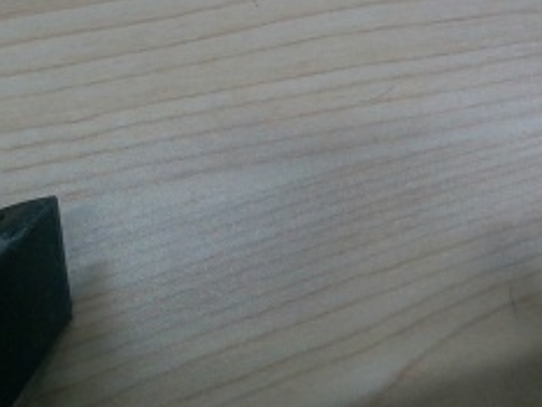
i need the depth for the desk seen at 298,75
0.123 m from the camera.

Could you tell me how far apart the desk seen at 298,75 and the spot at 259,282 really are?
Approximately 0.053 m.

Guess how far the spot at 36,91 is from the lens.
Close to 0.121 m.

Distance of the spot at 252,401 from the lens?
The depth is 0.093 m.

Say the depth of the spot at 329,294.
0.101 m from the camera.

Tell me the distance from the camera to the spot at 101,394.
Approximately 0.093 m.

